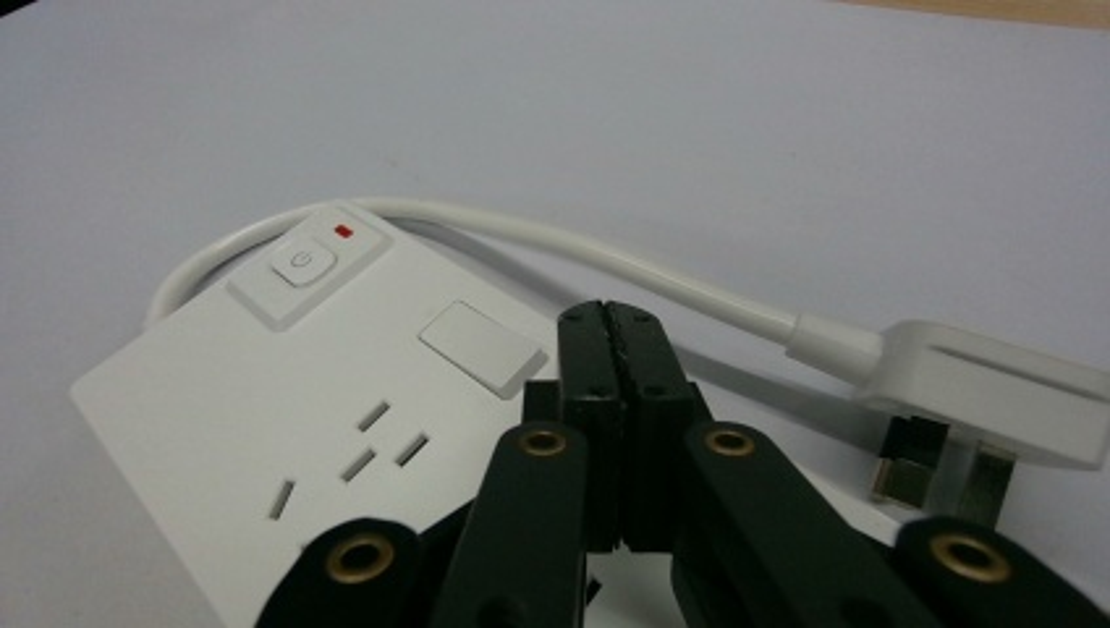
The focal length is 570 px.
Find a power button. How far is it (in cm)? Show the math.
Location: (302, 260)
Endpoints: (284, 279), (319, 244)
Span in the image = sqrt((319 - 284)^2 + (279 - 244)^2) = 49 px
Actual span: about 1.3 cm
Distance = focal length * actual span / span in the image = 570 * 1.3 / 49 = 15.1 cm
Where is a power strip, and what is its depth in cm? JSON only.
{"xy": [307, 409], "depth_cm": 12.2}
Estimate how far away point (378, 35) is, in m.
0.296
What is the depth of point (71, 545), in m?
0.135
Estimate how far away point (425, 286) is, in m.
0.141
